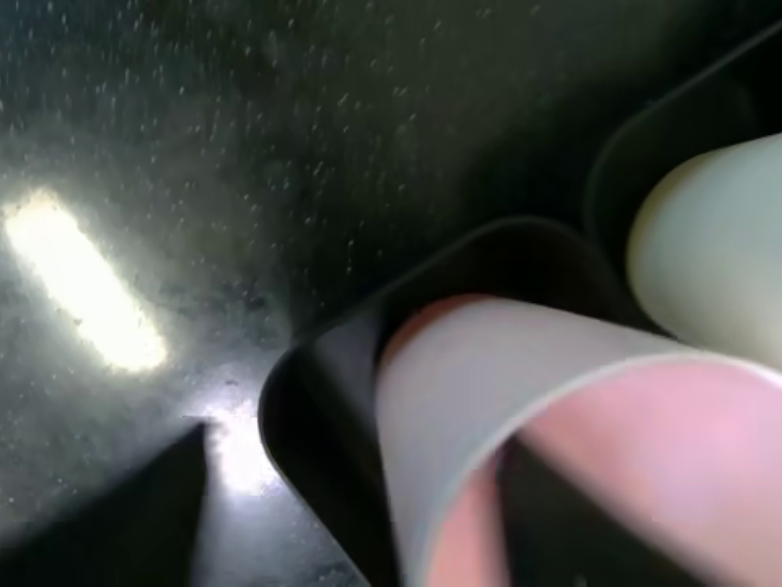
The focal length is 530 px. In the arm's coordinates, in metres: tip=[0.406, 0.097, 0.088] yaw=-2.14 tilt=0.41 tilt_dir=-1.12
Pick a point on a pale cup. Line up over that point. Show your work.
Pale cup: at (763, 230)
Spot straight below the gripper: (296, 389)
Error right in the picture ≈ 0.089 m
Error up in the picture ≈ 0.047 m
Picture right, in the arm's axes = (cos(yaw), sin(yaw)) = (cos(-2.14), sin(-2.14)) = (-0.539, -0.842)
Picture up, in the arm's axes = (-sin(yaw), cos(yaw)) = (0.842, -0.539)
Move = error right × picture right + error up × picture up = 0.089 × (-0.539, -0.842) + 0.047 × (0.842, -0.539) = (-0.008, -0.100) m
Target = tip + move = (0.406, 0.097) + (-0.008, -0.100) = (0.398, -0.003) m
Distance to move = √((-0.008)² + (-0.100)²) = 0.100 m
Lined up before the move (within 0.02 m)? 0.100 ≥ 0.02, so no
